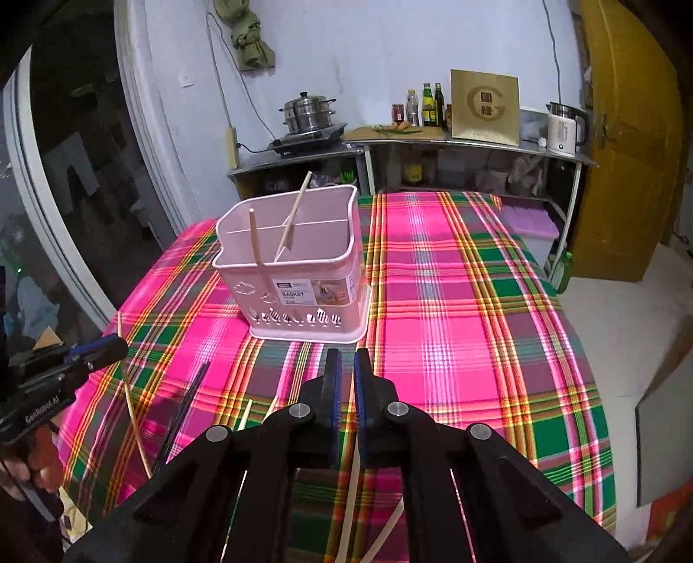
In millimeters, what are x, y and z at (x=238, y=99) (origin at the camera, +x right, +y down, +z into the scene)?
(-605, -1081, 1130)

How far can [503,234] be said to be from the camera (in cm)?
38.6

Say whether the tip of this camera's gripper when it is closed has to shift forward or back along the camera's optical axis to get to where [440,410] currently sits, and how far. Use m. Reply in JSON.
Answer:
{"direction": "forward", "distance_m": 0.081}

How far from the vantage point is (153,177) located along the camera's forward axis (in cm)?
100.1

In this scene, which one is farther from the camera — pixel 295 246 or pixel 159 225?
pixel 159 225

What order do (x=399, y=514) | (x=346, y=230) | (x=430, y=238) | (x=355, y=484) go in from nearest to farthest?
(x=399, y=514)
(x=355, y=484)
(x=346, y=230)
(x=430, y=238)

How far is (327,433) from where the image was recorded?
72 mm

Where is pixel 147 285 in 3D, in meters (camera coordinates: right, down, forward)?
(-0.433, -0.012, 0.467)

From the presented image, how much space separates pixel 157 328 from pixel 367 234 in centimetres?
39.3

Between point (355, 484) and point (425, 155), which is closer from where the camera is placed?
point (355, 484)

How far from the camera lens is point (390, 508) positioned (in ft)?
0.51

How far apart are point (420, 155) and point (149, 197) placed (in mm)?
1835

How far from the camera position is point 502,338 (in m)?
0.25

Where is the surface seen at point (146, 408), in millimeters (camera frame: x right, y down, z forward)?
(-255, 152, 246)

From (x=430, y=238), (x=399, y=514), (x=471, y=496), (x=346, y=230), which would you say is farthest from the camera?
(x=430, y=238)

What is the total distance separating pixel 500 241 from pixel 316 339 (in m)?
0.32

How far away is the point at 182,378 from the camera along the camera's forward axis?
279mm

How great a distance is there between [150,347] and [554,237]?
1535mm

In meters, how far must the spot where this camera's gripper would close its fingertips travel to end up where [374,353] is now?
0.15

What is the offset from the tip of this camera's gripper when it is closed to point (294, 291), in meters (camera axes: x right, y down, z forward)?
(-0.050, -0.035, 0.123)

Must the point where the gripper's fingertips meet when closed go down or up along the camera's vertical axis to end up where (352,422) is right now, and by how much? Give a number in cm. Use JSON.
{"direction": "down", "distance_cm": 8.1}

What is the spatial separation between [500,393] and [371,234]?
1.071 feet

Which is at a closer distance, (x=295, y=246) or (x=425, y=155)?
(x=295, y=246)

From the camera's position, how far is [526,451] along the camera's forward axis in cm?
15.8

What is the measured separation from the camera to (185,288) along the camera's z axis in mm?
428

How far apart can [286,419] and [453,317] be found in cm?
25.4

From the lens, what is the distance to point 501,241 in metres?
0.37
